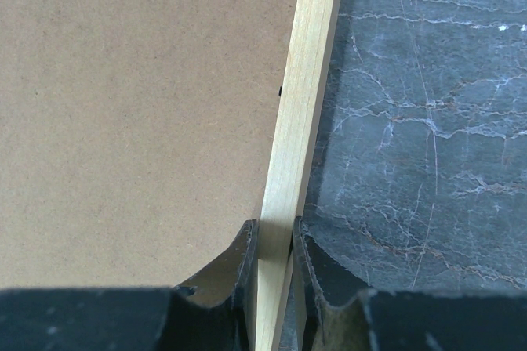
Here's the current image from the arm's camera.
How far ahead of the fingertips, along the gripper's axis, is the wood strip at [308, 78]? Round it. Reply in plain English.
Approx. 4cm.
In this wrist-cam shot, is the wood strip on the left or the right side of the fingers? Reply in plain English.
Right for the wood strip.
